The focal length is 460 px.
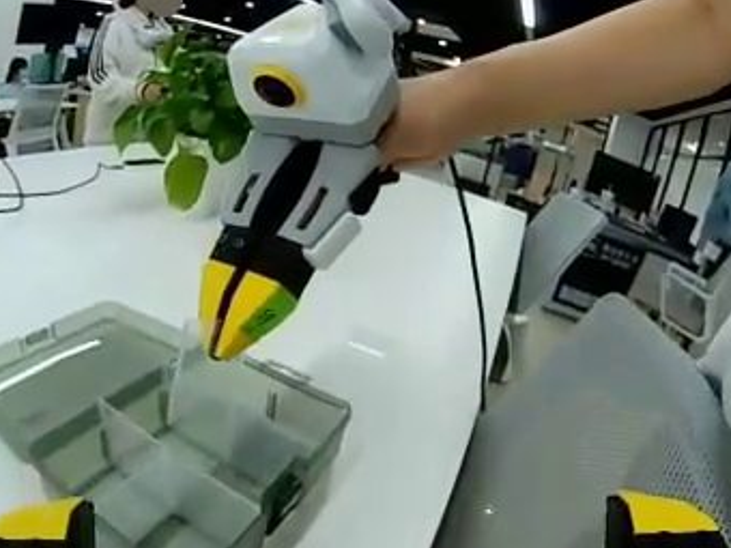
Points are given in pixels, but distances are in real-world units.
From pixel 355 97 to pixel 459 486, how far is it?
27.4 centimetres

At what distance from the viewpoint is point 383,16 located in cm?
19.4

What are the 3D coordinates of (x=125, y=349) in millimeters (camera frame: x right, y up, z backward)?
(-181, -55, -305)

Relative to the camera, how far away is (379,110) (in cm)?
22.3

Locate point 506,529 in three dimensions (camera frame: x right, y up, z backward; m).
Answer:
(0.085, -0.149, -0.227)

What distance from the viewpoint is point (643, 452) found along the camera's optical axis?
0.19m

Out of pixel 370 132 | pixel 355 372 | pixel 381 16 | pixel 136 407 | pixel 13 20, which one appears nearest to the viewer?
pixel 381 16

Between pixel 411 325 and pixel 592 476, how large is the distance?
33.0 centimetres

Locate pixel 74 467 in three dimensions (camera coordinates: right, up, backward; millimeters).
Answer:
(-165, -107, -200)

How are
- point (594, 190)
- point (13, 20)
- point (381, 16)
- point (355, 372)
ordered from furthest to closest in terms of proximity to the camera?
point (13, 20) → point (594, 190) → point (355, 372) → point (381, 16)

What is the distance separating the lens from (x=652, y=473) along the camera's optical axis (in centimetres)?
17.4

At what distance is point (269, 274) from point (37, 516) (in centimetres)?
15.8

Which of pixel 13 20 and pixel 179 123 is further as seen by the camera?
pixel 13 20

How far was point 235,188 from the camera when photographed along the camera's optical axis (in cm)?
24.8

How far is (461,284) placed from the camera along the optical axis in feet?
2.33

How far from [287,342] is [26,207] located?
0.55 metres

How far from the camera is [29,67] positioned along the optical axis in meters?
2.85

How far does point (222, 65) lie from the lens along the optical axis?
667 millimetres

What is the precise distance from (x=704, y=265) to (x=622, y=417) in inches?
107.75

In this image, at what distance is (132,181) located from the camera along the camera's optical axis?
85.5cm

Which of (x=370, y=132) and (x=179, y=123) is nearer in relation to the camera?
(x=370, y=132)

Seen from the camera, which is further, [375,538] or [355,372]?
[355,372]

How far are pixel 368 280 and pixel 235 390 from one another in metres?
0.34
